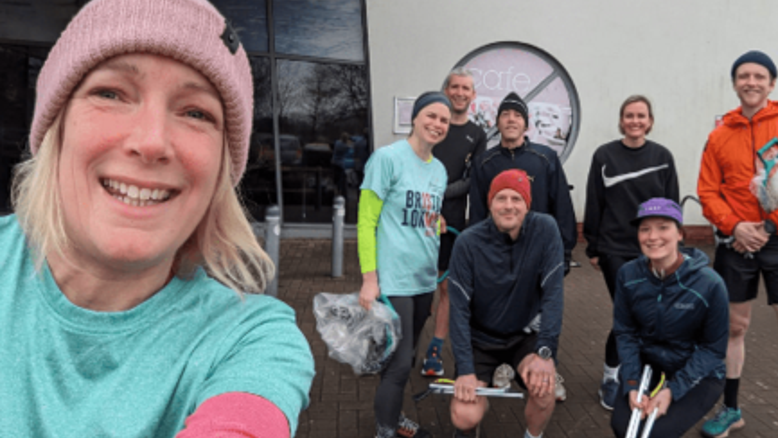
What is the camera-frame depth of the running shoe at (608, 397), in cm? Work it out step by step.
Opposite edges: (611, 378), (604, 409)
Physical size parallel to the image plane ≈ 22.2 cm
Size in the image = √((611 - 604)² + (409 - 378)²) = 32 px
Focal length ≈ 630 px
Depth = focal length × physical size / size in the image = 630 × 22.2 / 32 = 437.1 cm
